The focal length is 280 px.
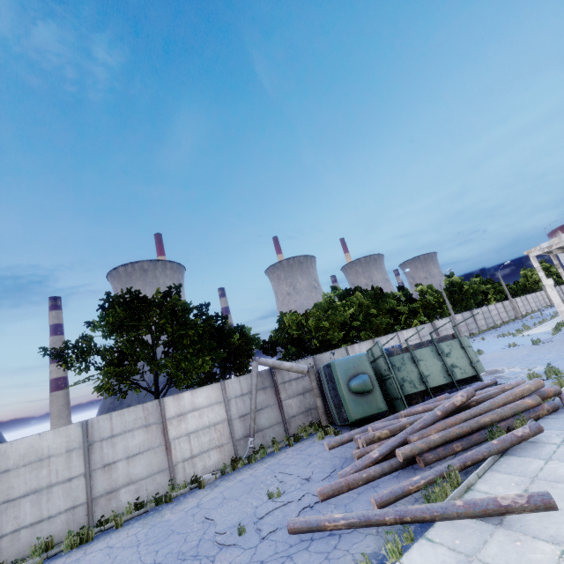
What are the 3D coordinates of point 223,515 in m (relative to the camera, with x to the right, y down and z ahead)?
(-1.76, 7.04, 8.48)

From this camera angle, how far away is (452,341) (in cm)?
1587

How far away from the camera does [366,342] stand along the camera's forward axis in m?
20.3

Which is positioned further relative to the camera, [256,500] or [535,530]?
[256,500]

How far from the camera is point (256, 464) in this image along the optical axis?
12.3 meters

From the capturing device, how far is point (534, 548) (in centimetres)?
469

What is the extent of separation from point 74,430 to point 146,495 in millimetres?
3886

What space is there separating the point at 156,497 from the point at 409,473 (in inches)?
392

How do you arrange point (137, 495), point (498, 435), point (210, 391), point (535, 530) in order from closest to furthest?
1. point (535, 530)
2. point (498, 435)
3. point (137, 495)
4. point (210, 391)

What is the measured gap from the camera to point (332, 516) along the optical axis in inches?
258

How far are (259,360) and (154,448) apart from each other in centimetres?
615

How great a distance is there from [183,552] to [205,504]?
260 centimetres

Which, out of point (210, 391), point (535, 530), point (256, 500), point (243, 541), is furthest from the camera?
point (210, 391)

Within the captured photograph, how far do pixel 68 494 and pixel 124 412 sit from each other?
118 inches

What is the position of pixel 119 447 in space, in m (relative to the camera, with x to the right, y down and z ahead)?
(-6.67, 6.78, 11.57)

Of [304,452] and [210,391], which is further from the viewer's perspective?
[210,391]

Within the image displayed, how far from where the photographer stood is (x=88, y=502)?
10.4 m

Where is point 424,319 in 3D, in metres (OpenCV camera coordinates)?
(14.19, 3.74, 28.12)

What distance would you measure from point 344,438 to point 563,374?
441 inches

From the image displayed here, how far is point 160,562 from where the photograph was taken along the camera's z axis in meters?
7.11

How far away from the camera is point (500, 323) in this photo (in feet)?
157

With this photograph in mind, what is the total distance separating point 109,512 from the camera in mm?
10680

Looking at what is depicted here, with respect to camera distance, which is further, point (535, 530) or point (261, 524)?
point (261, 524)
